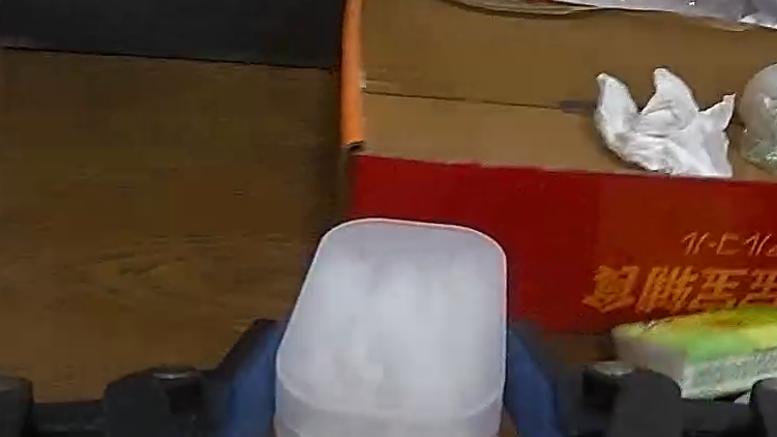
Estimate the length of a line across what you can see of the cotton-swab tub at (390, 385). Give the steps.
Real size ≈ 3.6 cm
Edge pixels: (275, 379), (503, 391)
Size in the image = sqrt((503 - 275)^2 + (391 - 379)^2) = 228 px
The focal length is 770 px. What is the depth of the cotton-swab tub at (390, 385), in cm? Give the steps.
Depth = focal length * real size / size in the image = 770 * 3.6 / 228 = 12.2 cm
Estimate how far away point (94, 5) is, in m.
0.48
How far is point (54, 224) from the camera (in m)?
0.31
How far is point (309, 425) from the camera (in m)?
0.11
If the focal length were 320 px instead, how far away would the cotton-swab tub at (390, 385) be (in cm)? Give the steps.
Depth = focal length * real size / size in the image = 320 * 3.6 / 228 = 5.1 cm
